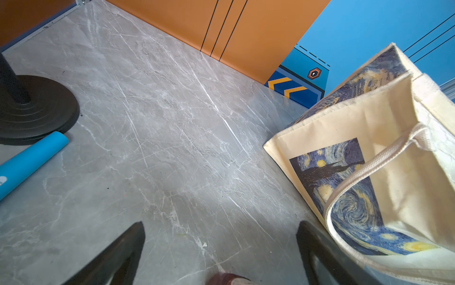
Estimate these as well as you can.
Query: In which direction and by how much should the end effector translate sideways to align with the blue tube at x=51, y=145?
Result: Roughly 0.240 m left for the blue tube at x=51, y=145.
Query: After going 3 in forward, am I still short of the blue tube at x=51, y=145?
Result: Yes
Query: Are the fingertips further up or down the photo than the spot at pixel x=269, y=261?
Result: The fingertips are further up in the photo.
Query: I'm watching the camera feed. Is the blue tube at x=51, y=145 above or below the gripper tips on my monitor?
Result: In the 2D image, the blue tube at x=51, y=145 is above the gripper tips.
